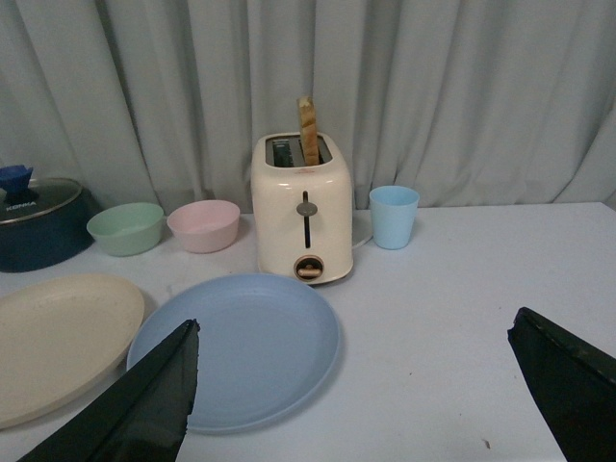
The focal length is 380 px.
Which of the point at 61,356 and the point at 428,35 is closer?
the point at 61,356

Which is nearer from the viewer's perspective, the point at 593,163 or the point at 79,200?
the point at 79,200

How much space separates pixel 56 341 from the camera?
0.45 metres

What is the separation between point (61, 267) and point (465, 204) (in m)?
0.71

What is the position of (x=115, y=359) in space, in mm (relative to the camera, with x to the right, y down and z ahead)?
(-204, 132, 404)

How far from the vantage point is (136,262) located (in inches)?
23.84

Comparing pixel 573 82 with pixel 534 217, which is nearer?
pixel 573 82

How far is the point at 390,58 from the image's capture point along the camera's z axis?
58.3 centimetres

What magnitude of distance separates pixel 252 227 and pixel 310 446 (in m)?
0.42

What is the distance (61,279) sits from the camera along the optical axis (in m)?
0.53

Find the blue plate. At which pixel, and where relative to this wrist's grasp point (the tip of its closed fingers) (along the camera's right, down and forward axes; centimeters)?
(242, 347), offset (-8.4, 10.6, 33.7)

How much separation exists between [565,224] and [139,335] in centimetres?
69.9

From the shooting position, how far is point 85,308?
501mm

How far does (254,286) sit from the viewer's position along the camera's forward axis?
51.4 cm

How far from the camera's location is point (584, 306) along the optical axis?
49.3 cm

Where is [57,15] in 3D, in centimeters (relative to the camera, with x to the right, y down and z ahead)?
(-34.8, -30.5, 52.7)

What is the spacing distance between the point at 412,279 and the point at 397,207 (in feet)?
0.36

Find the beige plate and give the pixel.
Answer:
[58,337]

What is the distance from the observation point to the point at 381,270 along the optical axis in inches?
22.44
